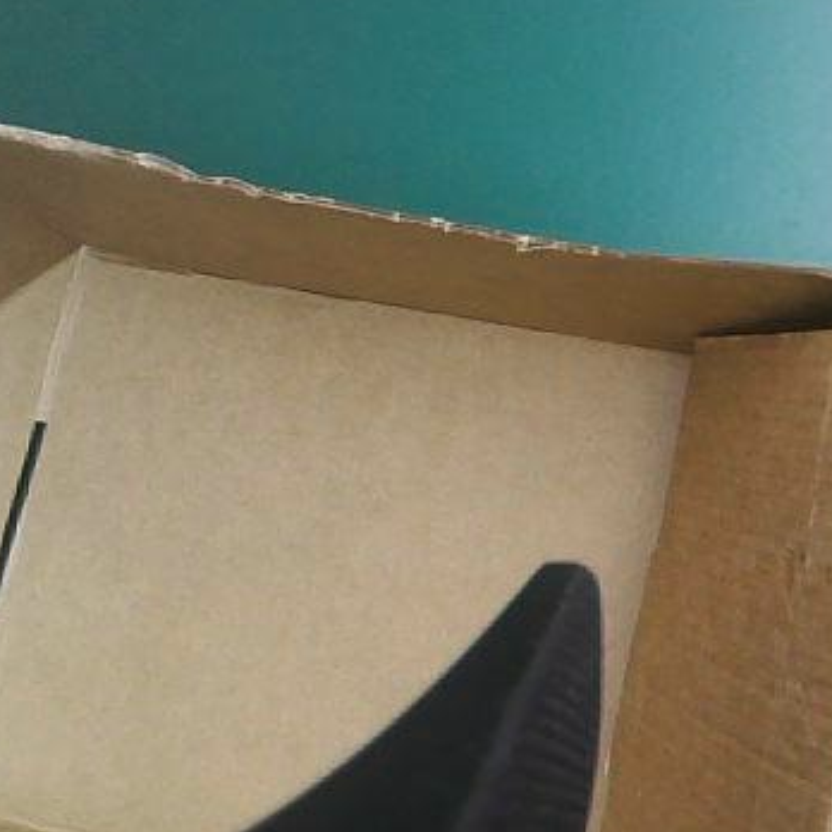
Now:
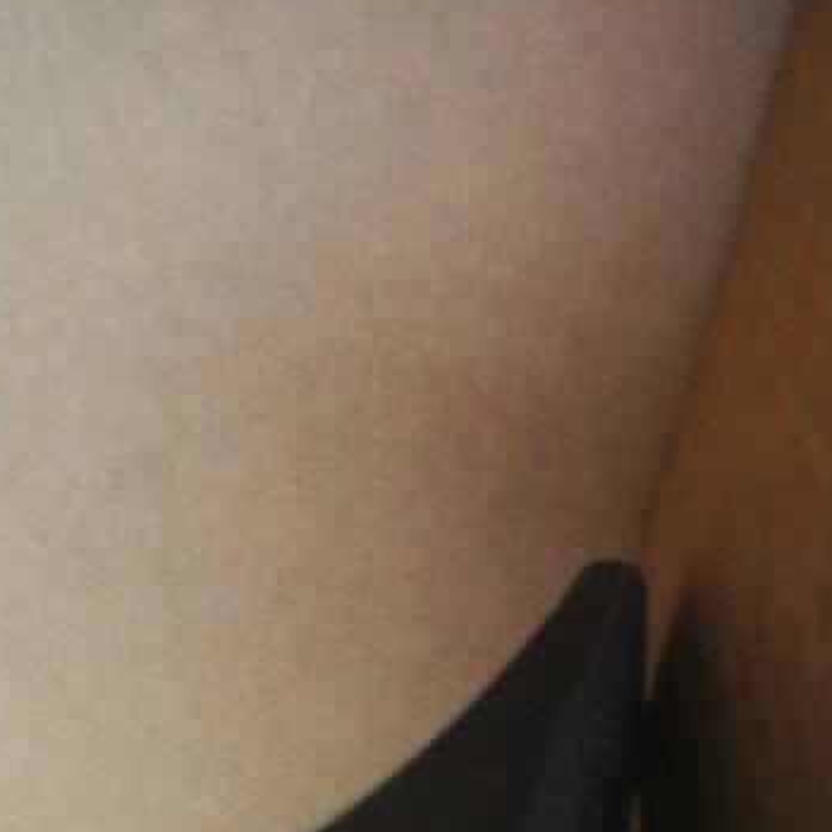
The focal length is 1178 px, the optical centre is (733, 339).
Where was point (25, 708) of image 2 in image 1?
out of view
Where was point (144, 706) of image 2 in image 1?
out of view
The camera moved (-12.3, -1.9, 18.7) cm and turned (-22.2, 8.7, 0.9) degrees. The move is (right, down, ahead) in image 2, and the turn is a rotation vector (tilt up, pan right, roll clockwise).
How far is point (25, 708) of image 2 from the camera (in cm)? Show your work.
Match in image 1: out of view, so can't triangulate
Depth ≈ 17.0 cm
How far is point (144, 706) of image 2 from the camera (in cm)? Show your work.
Match in image 1: out of view, so can't triangulate
Depth ≈ 17.0 cm
